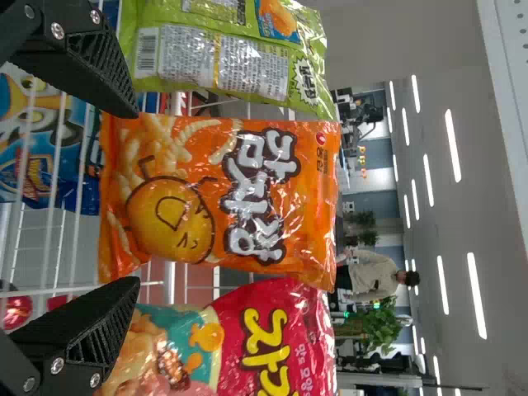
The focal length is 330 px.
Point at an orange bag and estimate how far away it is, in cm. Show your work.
Pixel: (237, 194)
Endpoints: (101, 197), (335, 205)
Apparent size = √((335 − 101)² + (205 − 197)²) = 234 px
True size ≈ 21.2 cm
Depth = focal length × true size / apparent size = 330 × 21.2 / 234 = 29.9 cm
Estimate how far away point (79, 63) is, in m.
0.12
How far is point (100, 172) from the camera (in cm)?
34.3
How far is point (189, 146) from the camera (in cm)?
28.0
